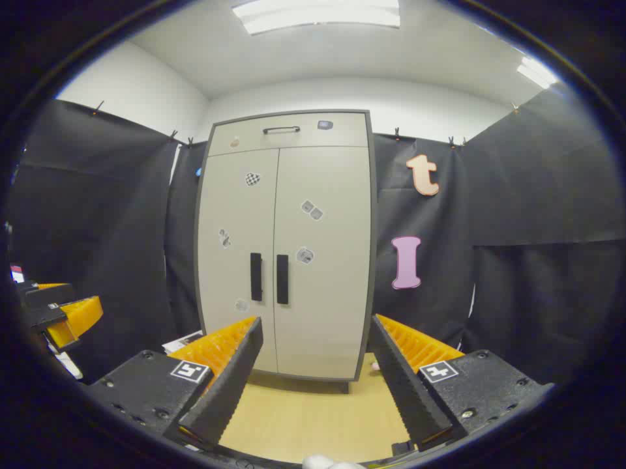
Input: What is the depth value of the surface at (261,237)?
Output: 22.3 inches from the camera.
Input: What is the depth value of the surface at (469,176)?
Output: 39.6 inches from the camera.
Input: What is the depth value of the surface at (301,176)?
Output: 22.3 inches from the camera.
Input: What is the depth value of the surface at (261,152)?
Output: 23.1 inches from the camera.
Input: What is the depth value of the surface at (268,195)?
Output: 22.5 inches from the camera.
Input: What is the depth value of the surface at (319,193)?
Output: 21.8 inches from the camera.
